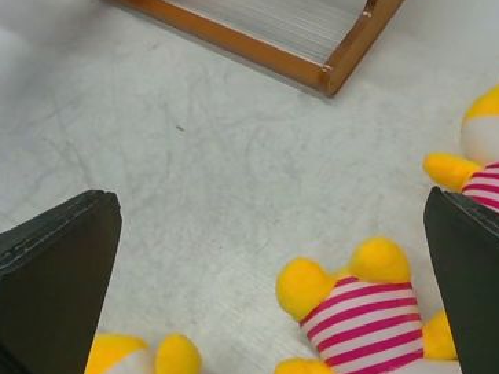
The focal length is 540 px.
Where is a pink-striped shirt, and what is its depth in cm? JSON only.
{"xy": [364, 330], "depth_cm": 34.8}
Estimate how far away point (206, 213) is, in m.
0.491
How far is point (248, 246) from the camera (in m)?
0.467
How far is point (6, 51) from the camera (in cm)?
66.1
